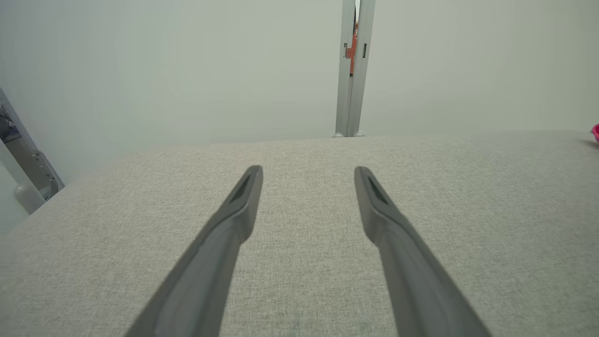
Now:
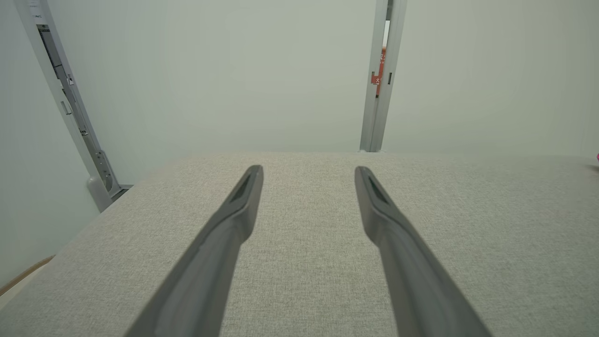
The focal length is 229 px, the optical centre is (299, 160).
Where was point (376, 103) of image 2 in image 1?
[350, 81]
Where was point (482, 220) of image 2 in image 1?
[480, 220]
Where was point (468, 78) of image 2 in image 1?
[449, 48]
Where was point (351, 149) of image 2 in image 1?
[326, 132]
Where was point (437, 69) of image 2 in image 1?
[416, 39]
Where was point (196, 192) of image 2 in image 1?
[118, 205]
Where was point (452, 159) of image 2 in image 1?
[437, 141]
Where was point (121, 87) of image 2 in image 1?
[49, 74]
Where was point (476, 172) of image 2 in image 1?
[466, 156]
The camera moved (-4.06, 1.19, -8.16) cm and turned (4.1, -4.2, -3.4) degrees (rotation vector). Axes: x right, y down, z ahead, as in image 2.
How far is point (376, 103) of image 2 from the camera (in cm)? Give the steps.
Same point in image 1: (350, 81)
Lens distortion: small
Corrected for the turn = (350, 81) rotated by (-4.1, 4.2, 3.4) degrees = (371, 101)
Disparity in x = 371 - 376 = -5 px, too small to triangulate
Depth ≈ 74.5 cm
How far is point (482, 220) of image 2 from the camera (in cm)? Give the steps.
Same point in image 1: (480, 220)
Lens distortion: small
Corrected for the turn = (480, 220) rotated by (-4.1, 4.2, 3.4) degrees = (509, 255)
Disparity in y = 255 - 220 = 35 px
Pixels from centre = 255 - 160 = 95 px
Depth = (focal length * move down - pixels from centre * move ahead) / disparity = (229 * 1.19 - 95 * (-8.16)) / 35 = (272.51 - (-775.2)) / 35 = 1047.71 / 35 = 29.9 cm
